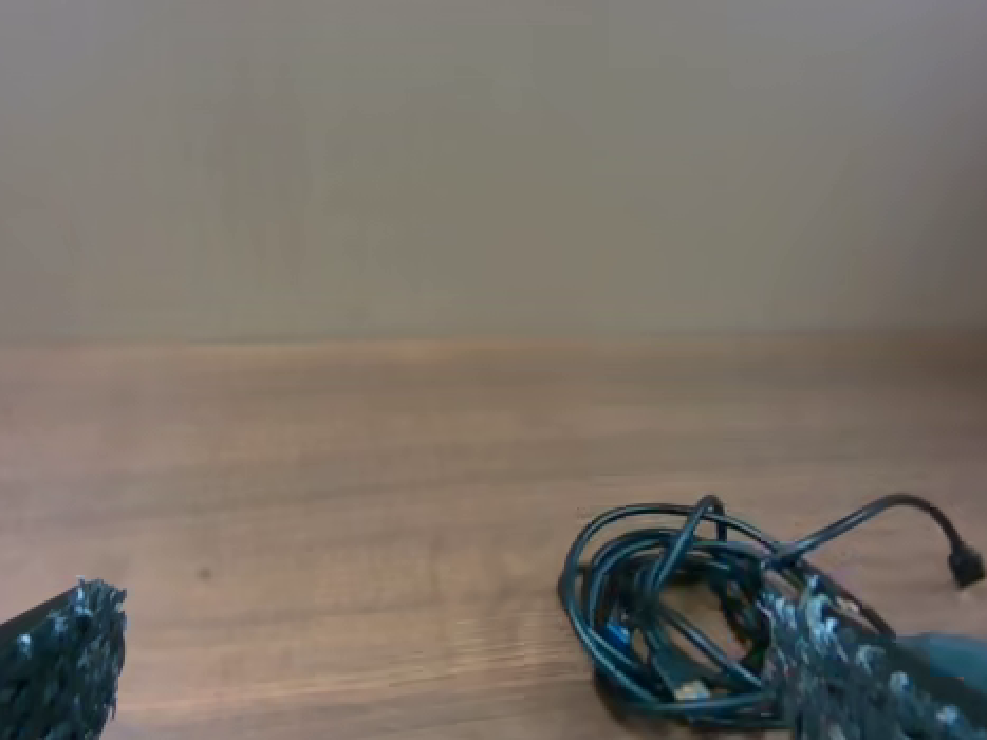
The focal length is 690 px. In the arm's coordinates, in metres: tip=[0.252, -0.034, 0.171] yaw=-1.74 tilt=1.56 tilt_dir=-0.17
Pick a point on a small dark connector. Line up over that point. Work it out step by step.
Small dark connector: at (966, 559)
Where the gripper would land: below the image
Offset right in the image ≈ 0.286 m
Offset up in the image ≈ 0.217 m
Image right, in the arm's axes = (cos(yaw), sin(yaw)) = (cos(-1.74), sin(-1.74)) = (-0.168, -0.986)
Image up, in the arm's axes = (-sin(yaw), cos(yaw)) = (0.986, -0.168)
Move = offset right × image right + offset up × image up = 0.286 × (-0.168, -0.986) + 0.217 × (0.986, -0.168) = (0.166, -0.318) m
Goal = tip + move = (0.252, -0.034) + (0.166, -0.318) = (0.418, -0.352) m
Distance to move = √(0.166² + (-0.318)²) = 0.359 m
Already lined up (within 0.02 m)? 0.359 ≥ 0.02, so no
